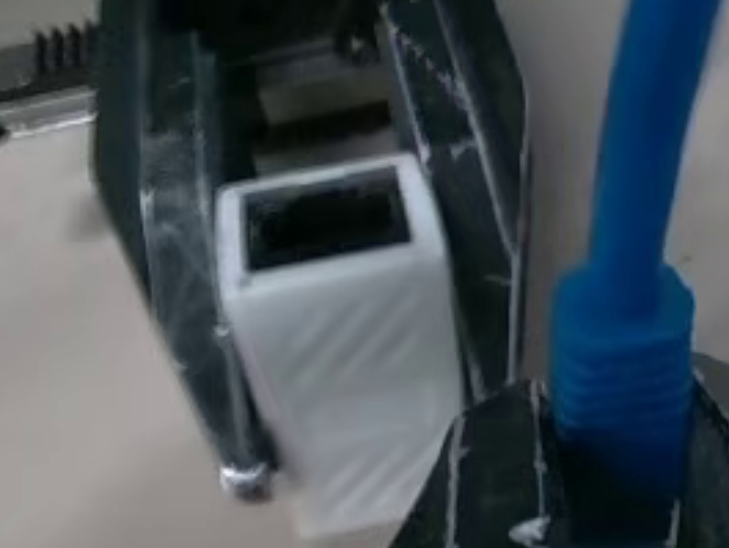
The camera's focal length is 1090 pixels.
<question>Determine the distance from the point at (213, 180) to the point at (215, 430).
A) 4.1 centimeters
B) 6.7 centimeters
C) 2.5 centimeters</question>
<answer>C) 2.5 centimeters</answer>
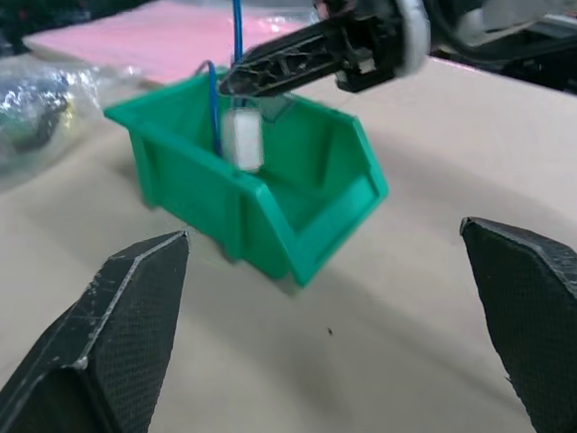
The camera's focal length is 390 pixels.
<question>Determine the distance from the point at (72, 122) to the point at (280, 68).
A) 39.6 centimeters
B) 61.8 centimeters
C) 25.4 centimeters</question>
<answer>C) 25.4 centimeters</answer>
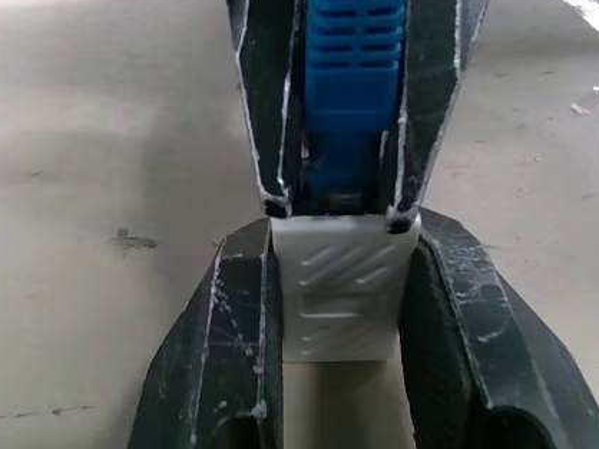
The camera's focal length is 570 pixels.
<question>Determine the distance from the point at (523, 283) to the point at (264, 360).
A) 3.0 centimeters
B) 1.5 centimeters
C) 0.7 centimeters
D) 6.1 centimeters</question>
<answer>D) 6.1 centimeters</answer>
